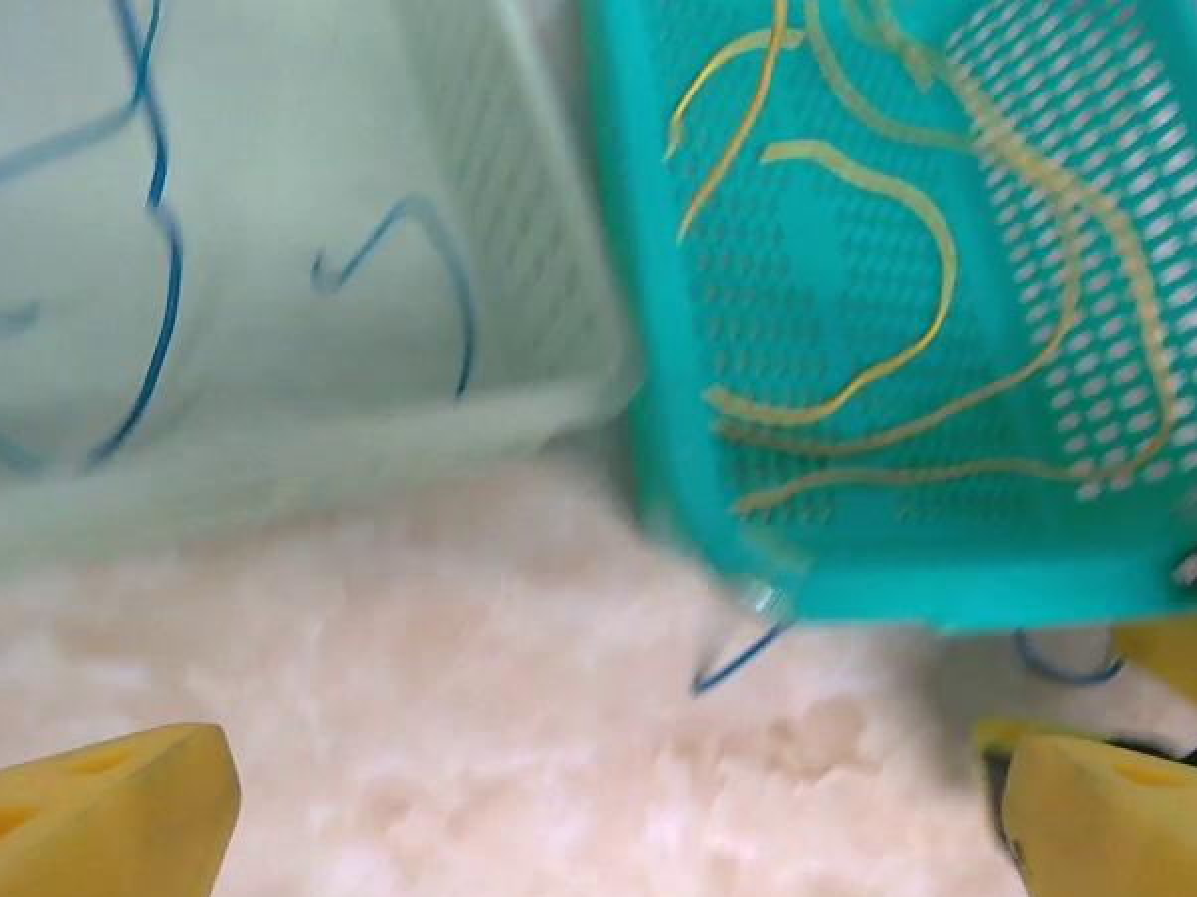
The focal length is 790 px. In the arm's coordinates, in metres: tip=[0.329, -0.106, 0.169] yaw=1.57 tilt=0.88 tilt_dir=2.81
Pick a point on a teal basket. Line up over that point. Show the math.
Teal basket: pixel (802, 277)
Going straight down, the gripper lands at: (428, 775)
Gap right in the picture ≈ 0.138 m
Gap up in the picture ≈ 0.201 m
Picture right, in the arm's axes = (cos(yaw), sin(yaw)) = (cos(1.57), sin(1.57)) = (0.001, 1.000)
Picture up, in the arm's axes = (-sin(yaw), cos(yaw)) = (-1.000, 0.001)
Move = gap right × picture right + gap up × picture up = 0.138 × (0.001, 1.000) + 0.201 × (-1.000, 0.001) = (-0.201, 0.138) m
Goal = tip + move = (0.329, -0.106) + (-0.201, 0.138) = (0.128, 0.032) m
Distance to move = √((-0.201)² + 0.138²) = 0.244 m
Already lined up (within 0.02 m)? 0.244 ≥ 0.02, so no
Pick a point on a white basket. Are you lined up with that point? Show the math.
White basket: pixel (313, 110)
Going straight down, the gripper lands at: (428, 775)
Gap right in the picture ≈ -0.063 m
Gap up in the picture ≈ 0.226 m
Picture right, in the arm's axes = (cos(yaw), sin(yaw)) = (cos(1.57), sin(1.57)) = (0.001, 1.000)
Picture up, in the arm's axes = (-sin(yaw), cos(yaw)) = (-1.000, 0.001)
Move = gap right × picture right + gap up × picture up = -0.063 × (0.001, 1.000) + 0.226 × (-1.000, 0.001) = (-0.226, -0.063) m
Goal = tip + move = (0.329, -0.106) + (-0.226, -0.063) = (0.103, -0.169) m
Distance to move = √((-0.226)² + (-0.063)²) = 0.235 m
Lined up (within 0.02 m)? 0.235 ≥ 0.02, so no
